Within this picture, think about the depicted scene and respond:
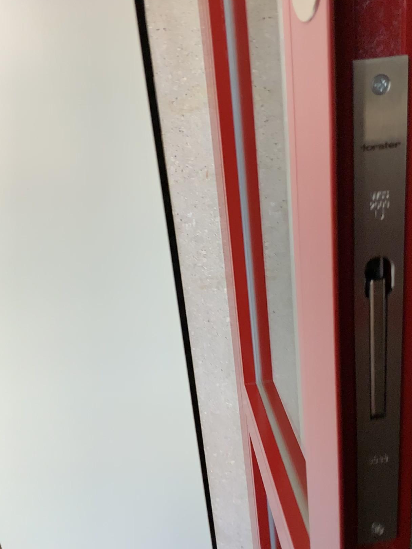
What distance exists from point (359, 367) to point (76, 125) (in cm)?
80

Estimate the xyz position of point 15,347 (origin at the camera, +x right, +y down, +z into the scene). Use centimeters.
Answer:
(-40, 15, 113)

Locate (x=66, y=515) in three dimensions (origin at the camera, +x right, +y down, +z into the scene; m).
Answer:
(-0.33, 0.57, 1.28)

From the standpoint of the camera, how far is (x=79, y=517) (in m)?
1.28

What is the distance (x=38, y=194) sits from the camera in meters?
1.03

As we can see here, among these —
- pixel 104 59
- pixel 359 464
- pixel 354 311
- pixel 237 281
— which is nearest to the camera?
pixel 354 311

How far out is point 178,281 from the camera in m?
1.13

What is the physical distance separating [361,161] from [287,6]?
3.6 inches

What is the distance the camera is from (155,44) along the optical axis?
0.84 m

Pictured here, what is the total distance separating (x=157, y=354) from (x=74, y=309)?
201mm

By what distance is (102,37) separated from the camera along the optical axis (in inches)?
37.1

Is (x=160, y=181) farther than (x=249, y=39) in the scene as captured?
Yes

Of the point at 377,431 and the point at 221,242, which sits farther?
the point at 221,242

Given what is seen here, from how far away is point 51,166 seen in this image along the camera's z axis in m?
1.01

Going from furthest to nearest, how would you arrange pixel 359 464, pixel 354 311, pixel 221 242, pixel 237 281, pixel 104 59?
pixel 104 59
pixel 221 242
pixel 237 281
pixel 359 464
pixel 354 311

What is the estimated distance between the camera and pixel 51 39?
939mm

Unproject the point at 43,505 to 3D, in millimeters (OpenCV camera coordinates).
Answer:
(-381, 541, 1267)

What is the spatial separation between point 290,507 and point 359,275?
0.49 meters

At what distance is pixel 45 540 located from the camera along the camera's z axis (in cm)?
130

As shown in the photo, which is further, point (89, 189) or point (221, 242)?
point (89, 189)

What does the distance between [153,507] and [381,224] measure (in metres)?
1.17

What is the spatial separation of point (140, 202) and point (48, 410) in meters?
0.51

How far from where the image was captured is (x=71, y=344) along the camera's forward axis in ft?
3.73
